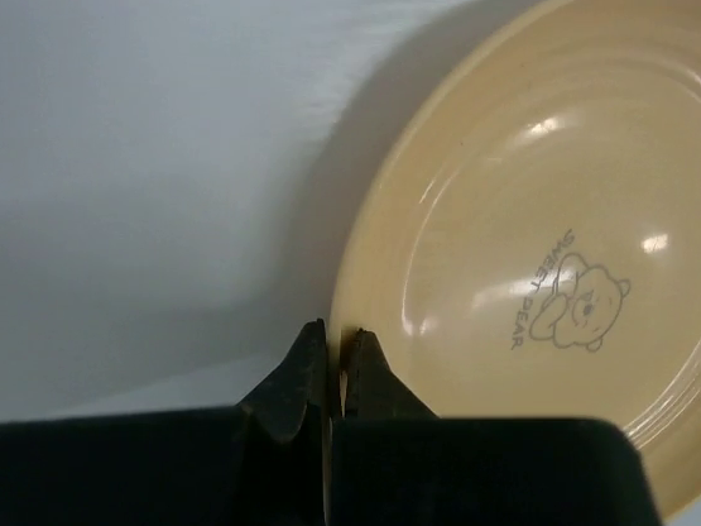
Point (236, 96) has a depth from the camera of 4.9 inches.
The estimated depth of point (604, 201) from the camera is 6.0 inches.
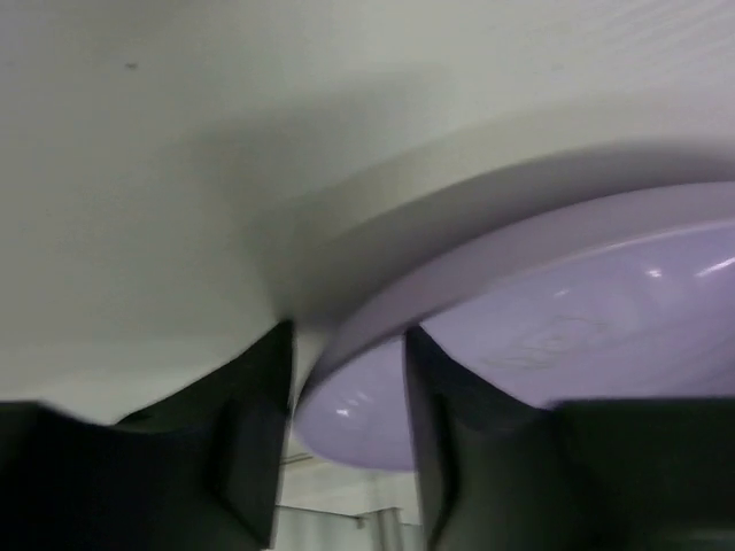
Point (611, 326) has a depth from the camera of 6.4 inches.
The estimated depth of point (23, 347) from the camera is 5.3 inches.
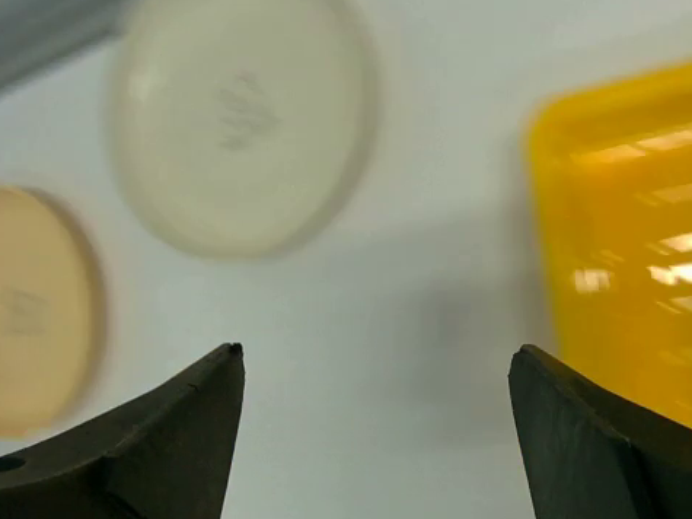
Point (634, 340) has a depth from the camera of 10.6 inches.
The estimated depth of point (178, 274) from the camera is 15.7 inches.
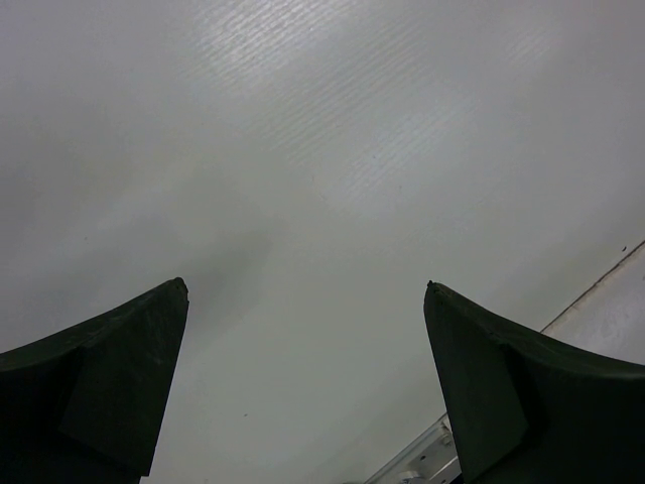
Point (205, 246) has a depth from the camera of 10.2 inches.
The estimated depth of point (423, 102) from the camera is 11.1 inches.
